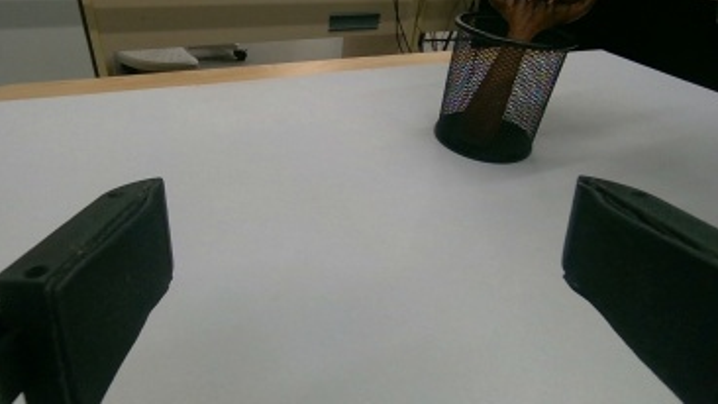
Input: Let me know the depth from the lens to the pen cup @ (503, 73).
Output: Around 30.4 cm.
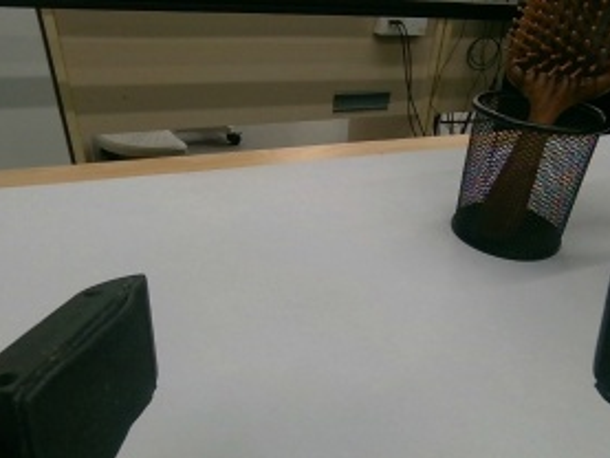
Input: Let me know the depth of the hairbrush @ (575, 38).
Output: Around 31.2 cm.
